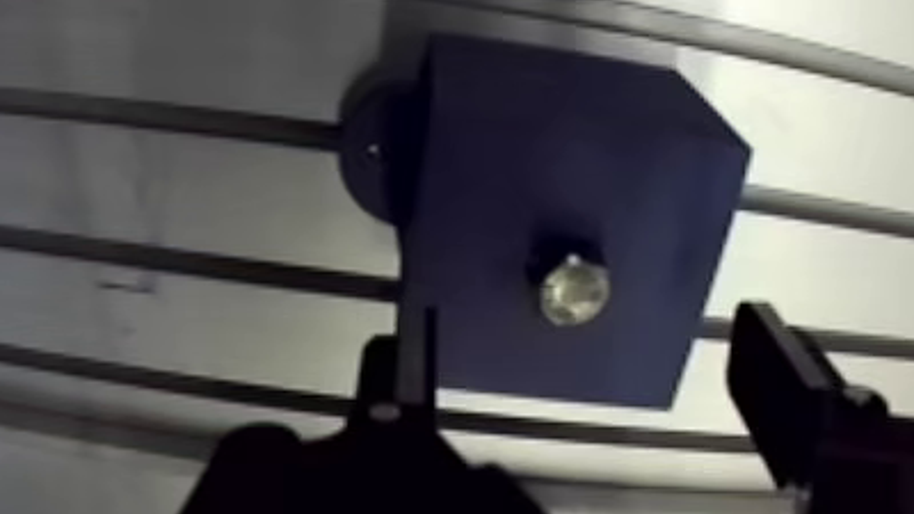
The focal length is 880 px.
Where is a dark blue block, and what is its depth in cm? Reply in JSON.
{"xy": [586, 163], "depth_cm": 19.5}
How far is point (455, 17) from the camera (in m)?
0.247
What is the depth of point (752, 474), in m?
0.328
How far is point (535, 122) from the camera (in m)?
0.191
